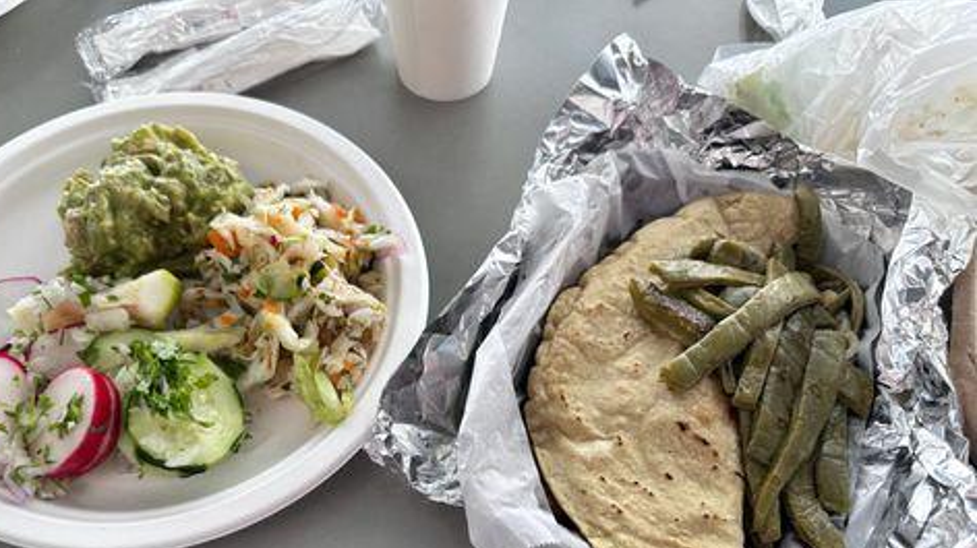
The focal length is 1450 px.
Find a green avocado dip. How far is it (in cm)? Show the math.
Position in the image: (147, 203)
Opposite edges: (67, 245), (234, 162)
Span in pixels = sqrt((234 - 67)**2 + (245 - 162)**2) = 186 px
Actual span ~ 8.8 cm
Depth = focal length * actual span / span in pixels = 1450 * 8.8 / 186 = 68.6 cm
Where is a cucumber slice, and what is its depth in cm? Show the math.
Position in the image: (183, 338)
Opposite edges: (81, 352), (241, 333)
Span in pixels = sqrt((241 - 81)**2 + (352 - 333)**2) = 161 px
Actual span ~ 7.4 cm
Depth = focal length * actual span / span in pixels = 1450 * 7.4 / 161 = 66.6 cm
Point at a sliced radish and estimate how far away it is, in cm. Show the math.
Position in the image: (81, 424)
Opposite edges: (61, 476), (94, 369)
Span in pixels = sqrt((94 - 61)**2 + (476 - 369)**2) = 112 px
Actual span ~ 5.0 cm
Depth = focal length * actual span / span in pixels = 1450 * 5.0 / 112 = 64.7 cm
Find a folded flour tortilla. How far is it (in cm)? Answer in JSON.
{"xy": [648, 429], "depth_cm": 61.3}
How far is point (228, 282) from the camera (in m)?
0.687
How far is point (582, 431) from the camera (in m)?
0.611
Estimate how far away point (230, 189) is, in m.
0.702
